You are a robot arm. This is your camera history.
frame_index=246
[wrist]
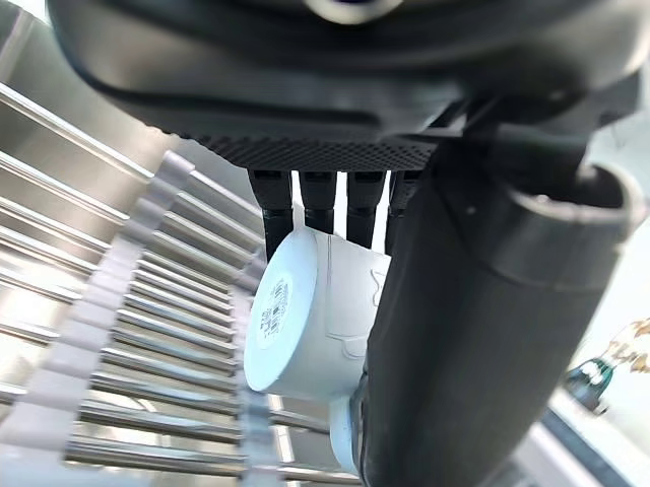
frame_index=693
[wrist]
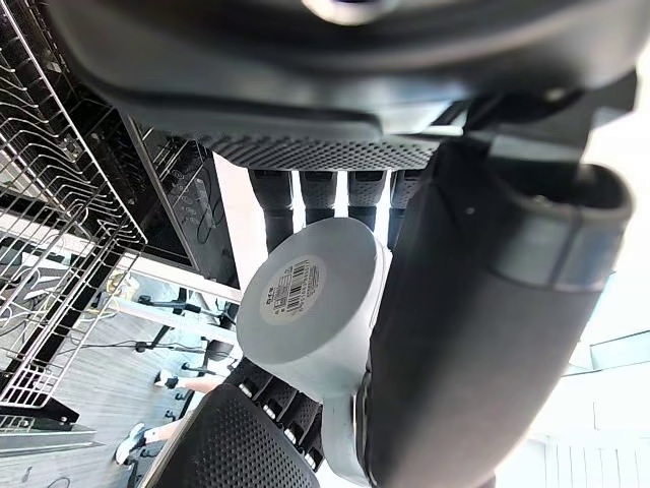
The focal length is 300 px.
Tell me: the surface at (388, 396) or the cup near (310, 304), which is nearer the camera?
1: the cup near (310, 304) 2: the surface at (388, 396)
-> 2
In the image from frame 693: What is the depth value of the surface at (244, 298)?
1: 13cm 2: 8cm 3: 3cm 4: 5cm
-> 1
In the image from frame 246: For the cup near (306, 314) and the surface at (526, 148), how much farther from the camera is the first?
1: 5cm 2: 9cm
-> 1
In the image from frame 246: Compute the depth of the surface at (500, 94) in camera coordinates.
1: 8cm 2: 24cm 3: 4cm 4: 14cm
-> 3
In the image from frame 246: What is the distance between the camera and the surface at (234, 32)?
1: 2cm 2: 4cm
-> 2
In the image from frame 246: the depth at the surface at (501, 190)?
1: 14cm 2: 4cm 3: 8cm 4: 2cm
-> 2
